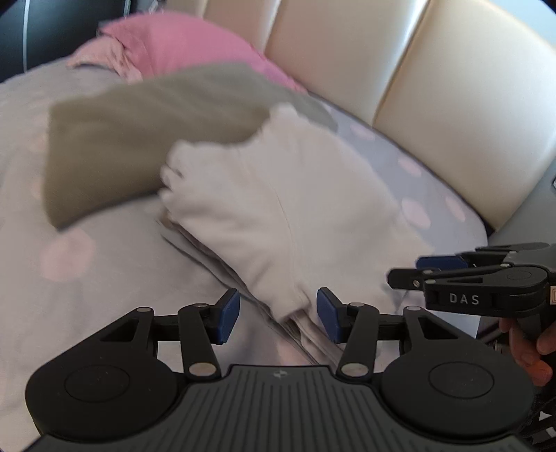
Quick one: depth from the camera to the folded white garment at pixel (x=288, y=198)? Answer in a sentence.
Seen from the camera, the folded white garment at pixel (x=288, y=198) lies at a depth of 241 mm.
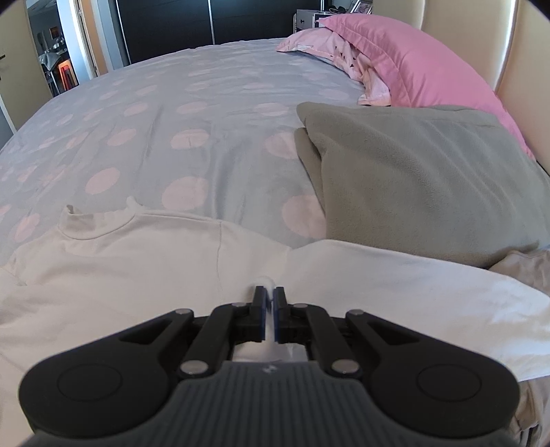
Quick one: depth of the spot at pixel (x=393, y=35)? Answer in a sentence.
Seen from the camera, the spot at pixel (x=393, y=35) lies at a depth of 467 mm.
